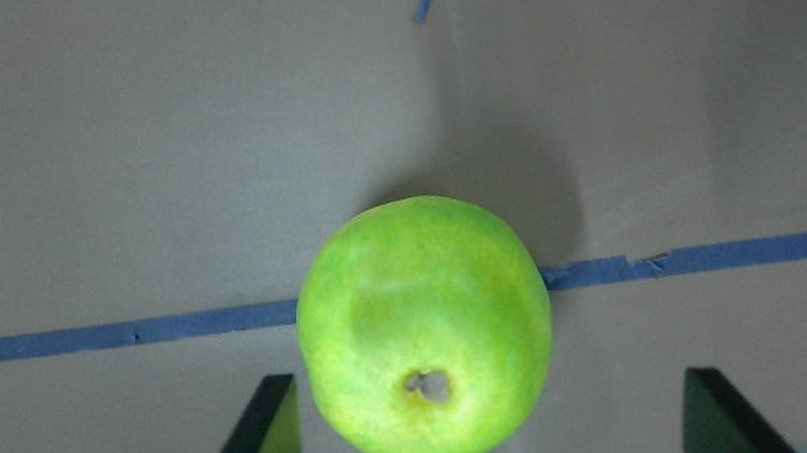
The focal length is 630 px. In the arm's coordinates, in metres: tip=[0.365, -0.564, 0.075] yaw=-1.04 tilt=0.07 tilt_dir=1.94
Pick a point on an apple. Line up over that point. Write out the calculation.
Apple: at (425, 330)
Where the gripper would land: (486, 372)
Gap right in the image ≈ -0.016 m
Gap up in the image ≈ 0.012 m
Image right, in the arm's axes = (cos(yaw), sin(yaw)) = (cos(-1.04), sin(-1.04)) = (0.506, -0.862)
Image up, in the arm's axes = (-sin(yaw), cos(yaw)) = (0.862, 0.506)
Move = gap right × image right + gap up × image up = -0.016 × (0.506, -0.862) + 0.012 × (0.862, 0.506) = (0.002, 0.020) m
Goal = tip + move = (0.365, -0.564) + (0.002, 0.020) = (0.367, -0.544) m
Distance to move = √(0.002² + 0.020²) = 0.02010 m
Already lined up (within 0.02 m)? 0.02010 ≥ 0.02, so no
